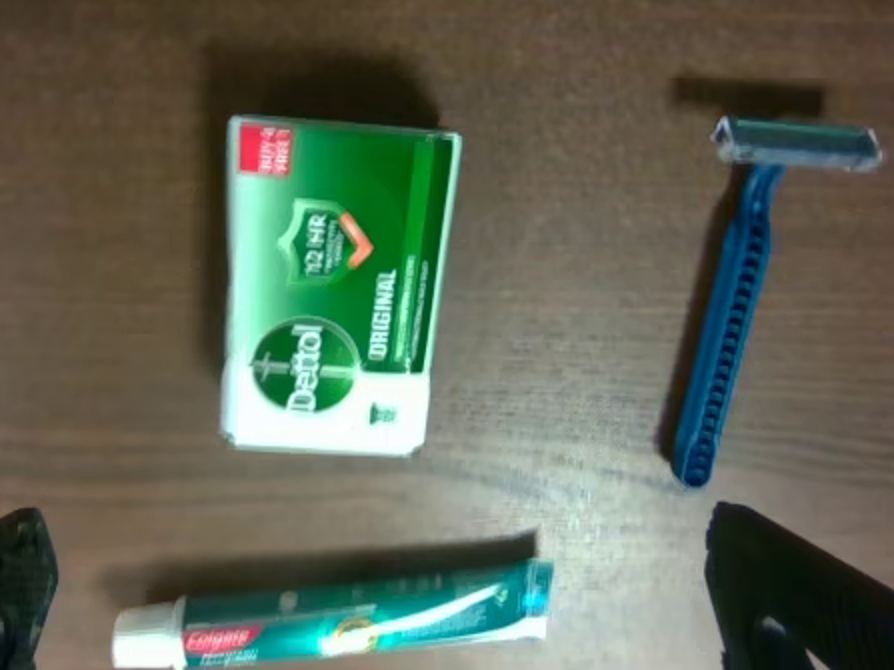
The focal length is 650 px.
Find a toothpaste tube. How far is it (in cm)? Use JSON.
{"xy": [475, 607], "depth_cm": 21.6}
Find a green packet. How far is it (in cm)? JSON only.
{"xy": [341, 189], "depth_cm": 15.7}
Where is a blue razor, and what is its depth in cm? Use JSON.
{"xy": [773, 147], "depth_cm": 16.7}
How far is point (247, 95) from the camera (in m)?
0.175
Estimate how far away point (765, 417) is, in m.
0.213
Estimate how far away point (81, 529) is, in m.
0.213
